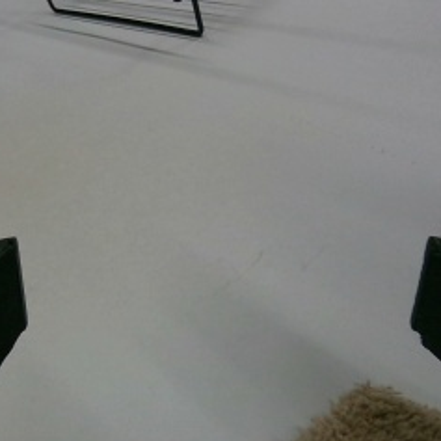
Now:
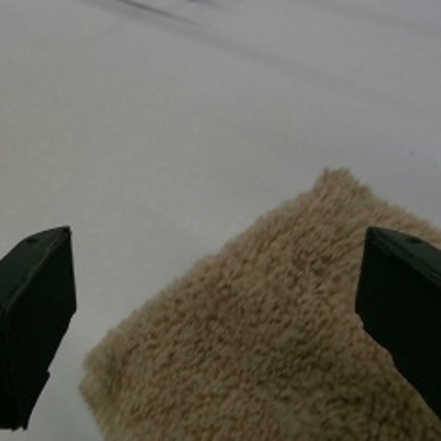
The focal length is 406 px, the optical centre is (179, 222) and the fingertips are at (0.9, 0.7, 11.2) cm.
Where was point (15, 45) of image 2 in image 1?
[43, 90]
